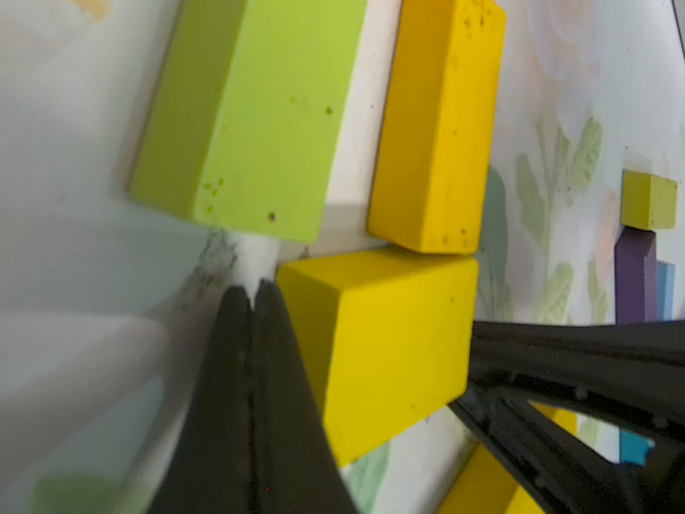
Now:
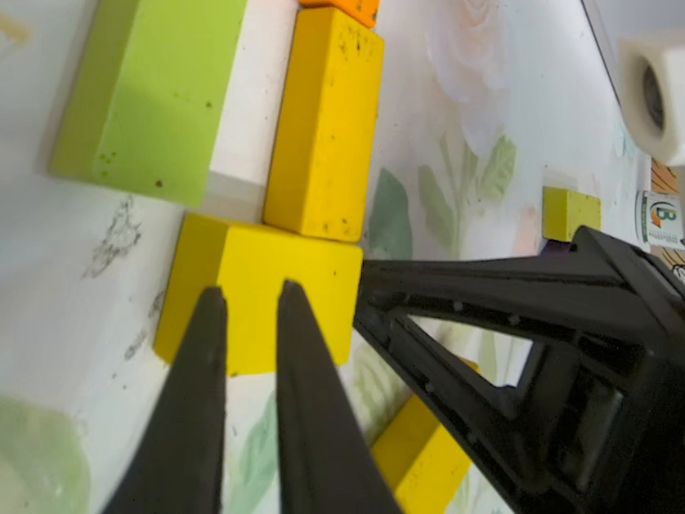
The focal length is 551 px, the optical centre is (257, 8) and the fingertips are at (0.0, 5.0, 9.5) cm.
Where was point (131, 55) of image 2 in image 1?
[243, 48]
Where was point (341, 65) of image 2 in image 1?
[464, 44]
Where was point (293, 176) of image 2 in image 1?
[408, 180]
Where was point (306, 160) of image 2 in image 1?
[427, 162]
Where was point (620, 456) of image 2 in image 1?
out of view
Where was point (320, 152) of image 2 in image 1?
[442, 151]
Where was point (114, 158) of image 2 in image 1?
[220, 188]
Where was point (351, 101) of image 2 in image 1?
[473, 87]
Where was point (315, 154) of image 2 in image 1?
[436, 153]
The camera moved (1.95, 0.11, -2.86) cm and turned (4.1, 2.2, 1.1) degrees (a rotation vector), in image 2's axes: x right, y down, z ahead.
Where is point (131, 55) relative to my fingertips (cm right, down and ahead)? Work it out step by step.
Same point in image 1: (243, 48)
Lens distortion: small
Corrected for the turn = (243, 48) rotated by (-4.1, -2.2, -1.1) degrees = (223, 88)
Shift in x = 223 - 131 = 92 px
Pixels from centre = 223 - 257 = -34 px
Depth = (focal length * move right - pixels from centre * move ahead) / shift = (551 * 1.95 - (-34) * (-2.86)) / 92 = (1074.45 - 97.24) / 92 = 977.21 / 92 = 10.6 cm
Right of the camera = (x - centre x) * depth / focal length = (131 - 257) * 10.6 / 551 = -2.4 cm
Down from the camera = (y - centre y) * depth / focal length = (55 - 8) * 10.6 / 551 = 0.9 cm
Offset = (right, down, depth) - fingertips = (-2.4, 0.9, 10.6) - (0.0, 5.0, 9.5) = (-2.4, -4.1, 1.1) cm
Would closing now pinch that exact spot? no
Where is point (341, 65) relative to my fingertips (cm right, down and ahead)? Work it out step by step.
Same point in image 1: (464, 44)
Lens distortion: small
Corrected for the turn = (464, 44) rotated by (-4.1, -2.2, -1.1) degrees = (443, 79)
Shift in x = 443 - 341 = 102 px
Pixels from centre = 443 - 257 = 186 px
Depth = (focal length * move right - pixels from centre * move ahead) / shift = (551 * 1.95 - 186 * (-2.86)) / 102 = (1074.45 - (-531.96)) / 102 = 1606.41 / 102 = 15.7 cm
Right of the camera = (x - centre x) * depth / focal length = (341 - 257) * 15.7 / 551 = 2.4 cm
Down from the camera = (y - centre y) * depth / focal length = (65 - 8) * 15.7 / 551 = 1.6 cm
Offset = (right, down, depth) - fingertips = (2.4, 1.6, 15.7) - (0.0, 5.0, 9.5) = (2.4, -3.4, 6.2) cm
Would closing now pinch that exact spot? no
